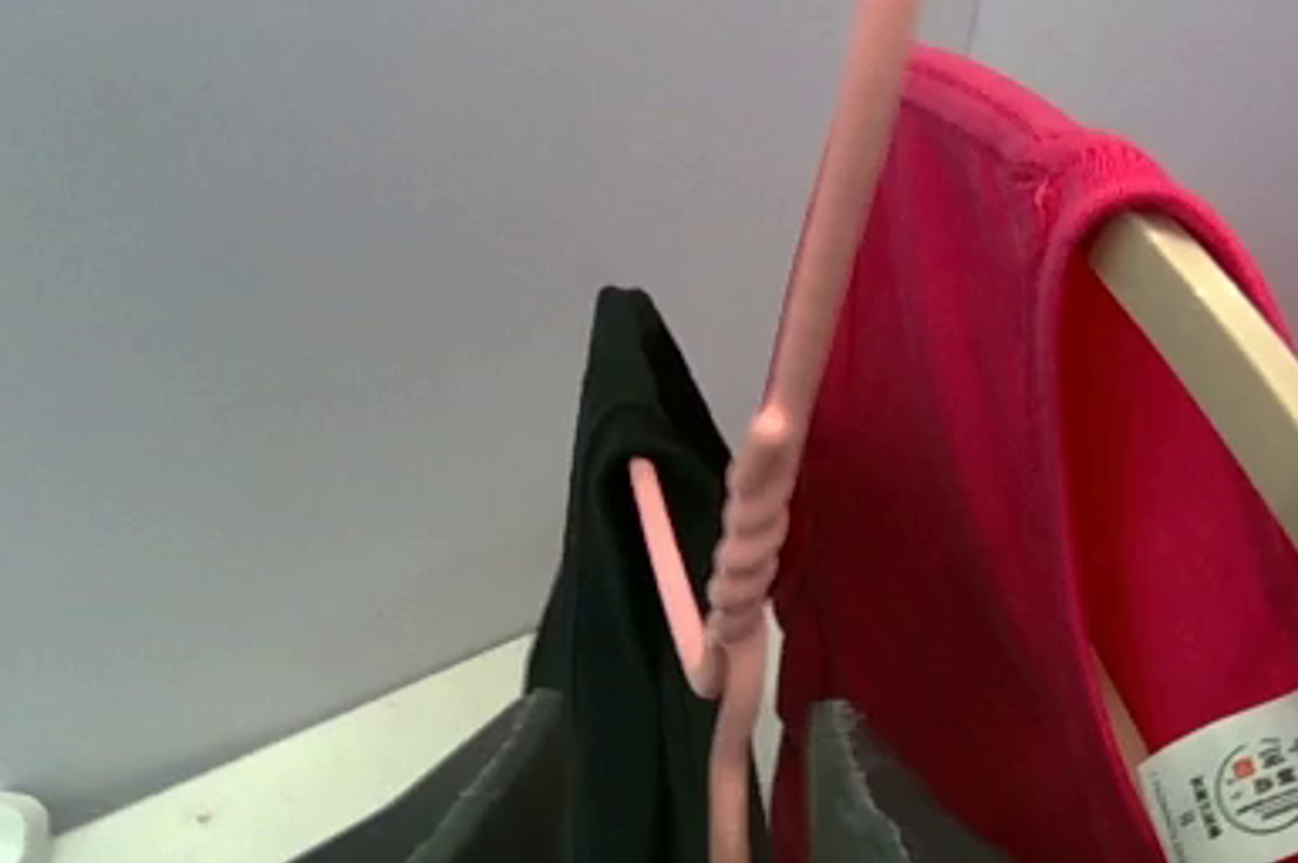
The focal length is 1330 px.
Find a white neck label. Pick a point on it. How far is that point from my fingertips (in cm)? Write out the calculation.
Where the fingertips would meet: at (683, 733), depth: about 14.9 cm
White neck label: at (1245, 793), depth: about 20.5 cm
Ahead = object depth - fingertip depth = 20.5 - 14.9 = 5.6 cm
Right of the fingertips: about 8.5 cm
Down from the fingertips: about 1.6 cm
Distance = sqrt(ahead^2 + right^2 + down^2) = sqrt(5.6^2 + 8.5^2 + 1.6^2) = 10.3 cm
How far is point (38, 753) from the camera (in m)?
0.556
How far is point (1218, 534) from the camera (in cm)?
21.1
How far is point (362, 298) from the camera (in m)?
0.488
